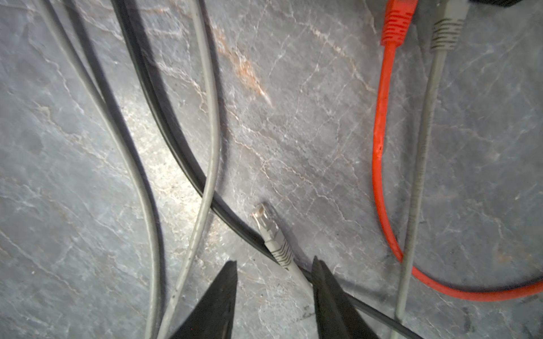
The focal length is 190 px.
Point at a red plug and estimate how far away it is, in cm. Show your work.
Location: (394, 33)
Endpoints: (384, 20), (409, 24)
Apparent size = √((409 - 384)² + (24 - 20)²) = 25 px
Physical size ≈ 1.3 cm
Distance from the camera = focal length × physical size / apparent size = 190 × 1.3 / 25 = 9.9 cm
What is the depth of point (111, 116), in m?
0.12
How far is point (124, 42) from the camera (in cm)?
11.7
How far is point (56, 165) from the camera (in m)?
0.13
